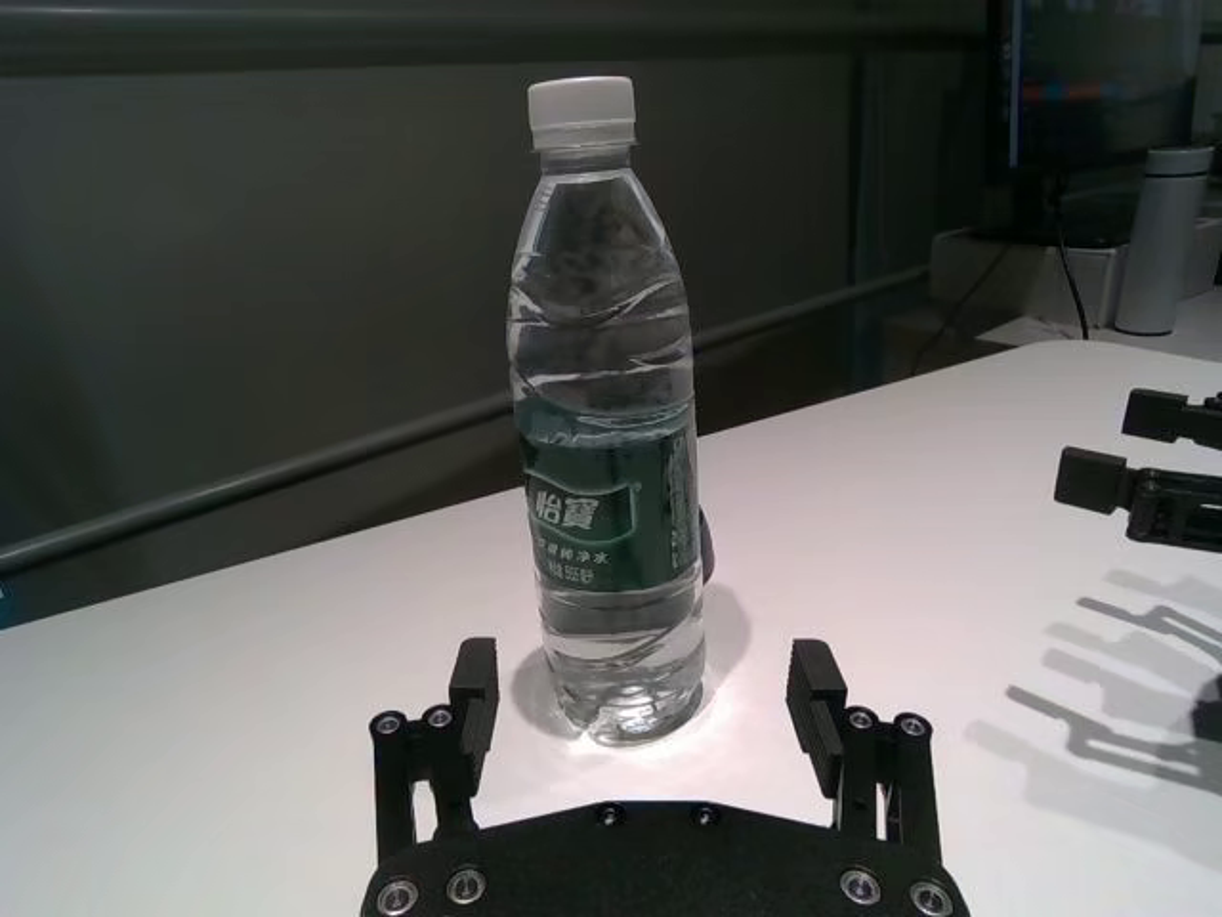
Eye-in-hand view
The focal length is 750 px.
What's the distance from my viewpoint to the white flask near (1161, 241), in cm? roughly 88.3 cm
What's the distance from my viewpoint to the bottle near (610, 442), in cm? roughly 23.5 cm
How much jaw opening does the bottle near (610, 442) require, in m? roughly 0.060 m
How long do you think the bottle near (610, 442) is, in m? roughly 0.227 m
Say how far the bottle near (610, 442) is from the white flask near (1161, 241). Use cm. roughly 96.0 cm
